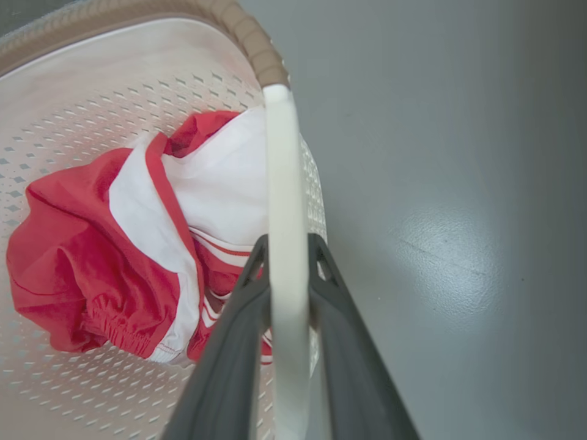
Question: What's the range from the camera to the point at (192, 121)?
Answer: Looks like 0.203 m.

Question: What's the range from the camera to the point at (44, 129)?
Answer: Looks like 0.210 m.

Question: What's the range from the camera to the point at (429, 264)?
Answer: Looks like 0.229 m.

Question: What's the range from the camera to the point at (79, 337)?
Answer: Looks like 0.224 m.

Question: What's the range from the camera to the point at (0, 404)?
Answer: Looks like 0.189 m.

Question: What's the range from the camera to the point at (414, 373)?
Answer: Looks like 0.228 m.

